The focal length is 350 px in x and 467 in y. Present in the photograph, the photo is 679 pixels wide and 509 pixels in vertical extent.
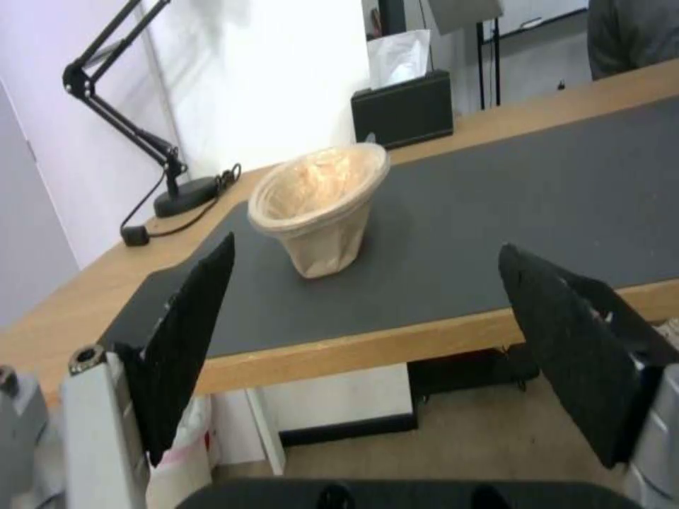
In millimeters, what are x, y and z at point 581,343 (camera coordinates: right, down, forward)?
(61, 17, 87)

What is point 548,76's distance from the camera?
2.596m

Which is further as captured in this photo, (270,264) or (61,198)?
(61,198)

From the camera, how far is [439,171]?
0.528 meters

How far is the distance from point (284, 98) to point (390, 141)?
0.999 feet

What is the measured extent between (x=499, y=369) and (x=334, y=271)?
106.6 cm

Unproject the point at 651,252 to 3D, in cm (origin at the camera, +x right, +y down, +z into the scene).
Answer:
(24.6, -0.3, 26.8)

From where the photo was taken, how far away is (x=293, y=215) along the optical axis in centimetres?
41.4

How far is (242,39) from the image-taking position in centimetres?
82.0

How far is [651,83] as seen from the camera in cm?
63.1

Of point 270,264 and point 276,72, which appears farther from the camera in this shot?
point 276,72

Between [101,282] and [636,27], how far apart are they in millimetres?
1340

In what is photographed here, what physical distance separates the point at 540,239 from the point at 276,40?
0.702 m

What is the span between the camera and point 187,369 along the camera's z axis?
96 mm

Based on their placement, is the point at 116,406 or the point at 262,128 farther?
the point at 262,128

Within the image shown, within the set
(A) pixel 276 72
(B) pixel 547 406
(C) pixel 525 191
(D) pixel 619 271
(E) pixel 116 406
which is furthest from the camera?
(B) pixel 547 406

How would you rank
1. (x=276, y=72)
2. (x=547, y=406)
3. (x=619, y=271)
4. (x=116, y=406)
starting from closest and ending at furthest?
(x=116, y=406) < (x=619, y=271) < (x=276, y=72) < (x=547, y=406)

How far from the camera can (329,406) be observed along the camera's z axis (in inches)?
45.72

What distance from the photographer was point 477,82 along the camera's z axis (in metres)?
2.629

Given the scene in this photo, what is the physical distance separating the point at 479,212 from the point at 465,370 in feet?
3.170

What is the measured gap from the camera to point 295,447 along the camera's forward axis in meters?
1.241

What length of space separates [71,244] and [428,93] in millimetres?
1031

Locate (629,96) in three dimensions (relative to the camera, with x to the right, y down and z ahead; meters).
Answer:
(0.512, -0.211, 0.600)
